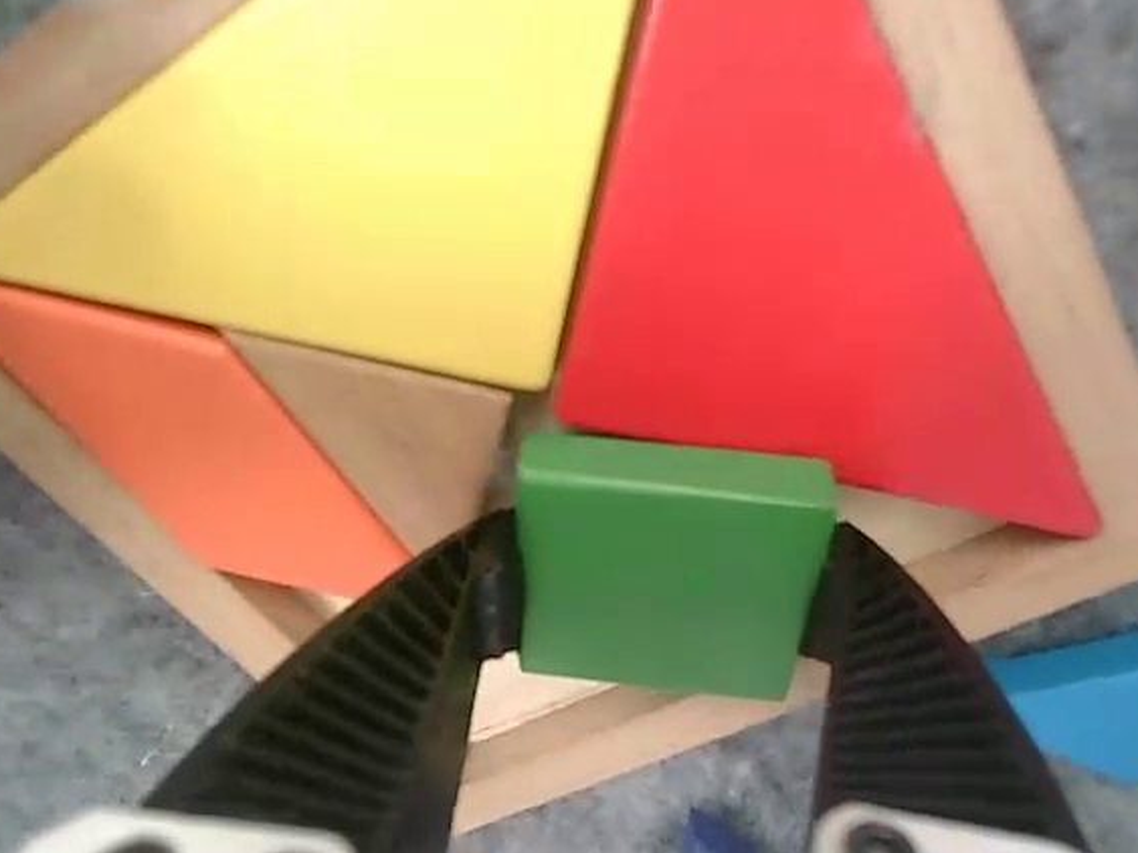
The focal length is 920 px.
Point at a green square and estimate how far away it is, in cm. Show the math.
Position in the image: (672, 564)
Opposite edges: (520, 552), (817, 582)
Size in the image = √((817 - 520)² + (582 - 552)²) = 299 px
Real size ≈ 3.5 cm
Depth = focal length × real size / size in the image = 920 × 3.5 / 299 = 10.8 cm
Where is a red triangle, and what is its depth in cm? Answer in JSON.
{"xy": [789, 261], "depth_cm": 9.9}
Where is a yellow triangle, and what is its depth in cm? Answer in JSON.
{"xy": [366, 160], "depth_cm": 9.8}
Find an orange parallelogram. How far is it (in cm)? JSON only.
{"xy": [144, 425], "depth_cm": 11.7}
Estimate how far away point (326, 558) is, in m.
0.127
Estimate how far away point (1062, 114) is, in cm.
10.0
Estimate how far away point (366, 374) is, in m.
0.111
